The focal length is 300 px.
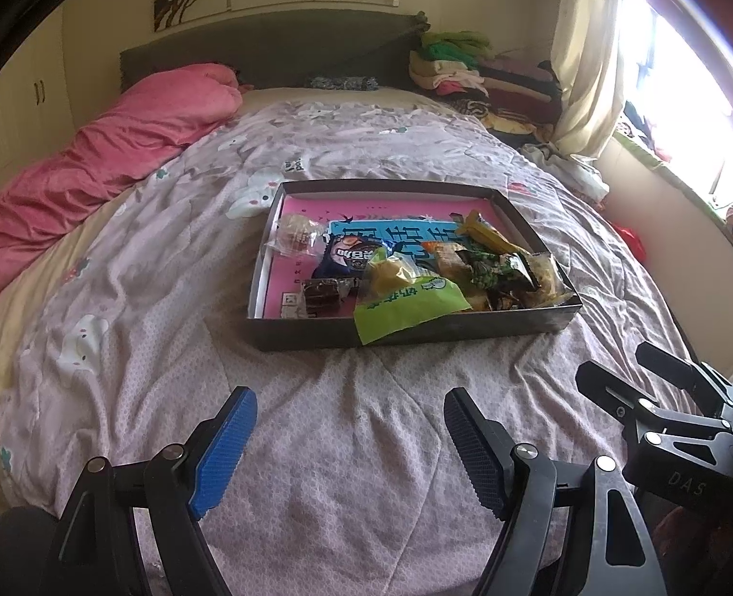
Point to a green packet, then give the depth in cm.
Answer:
(407, 308), 19.3 cm

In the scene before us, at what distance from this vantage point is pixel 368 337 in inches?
7.72

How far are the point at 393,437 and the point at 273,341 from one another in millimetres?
111

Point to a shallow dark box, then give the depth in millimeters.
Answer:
[307, 331], 208 millimeters

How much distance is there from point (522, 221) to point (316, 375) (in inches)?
12.12

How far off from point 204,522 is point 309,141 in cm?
63.6

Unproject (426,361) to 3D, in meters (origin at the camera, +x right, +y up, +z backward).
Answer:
(0.047, -0.049, -0.224)

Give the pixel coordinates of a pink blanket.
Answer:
(71, 175)

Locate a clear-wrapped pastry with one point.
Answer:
[294,234]

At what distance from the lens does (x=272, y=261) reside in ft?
0.928

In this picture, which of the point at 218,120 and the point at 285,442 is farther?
the point at 218,120

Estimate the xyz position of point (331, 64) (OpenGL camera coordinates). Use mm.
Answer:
(-199, 1490, -1449)

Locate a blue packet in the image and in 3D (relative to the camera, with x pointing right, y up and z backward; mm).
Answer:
[347,259], at (-16, 33, -254)

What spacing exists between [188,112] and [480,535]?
888 millimetres

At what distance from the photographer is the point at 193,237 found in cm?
30.4

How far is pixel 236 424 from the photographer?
8.9cm

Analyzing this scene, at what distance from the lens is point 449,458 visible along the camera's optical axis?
17.2 centimetres

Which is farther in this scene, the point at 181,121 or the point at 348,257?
the point at 181,121

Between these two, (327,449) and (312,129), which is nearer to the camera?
(327,449)

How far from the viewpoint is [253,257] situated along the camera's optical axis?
11.31 inches

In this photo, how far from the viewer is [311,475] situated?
0.157 m

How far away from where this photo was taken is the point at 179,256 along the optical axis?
0.924 ft
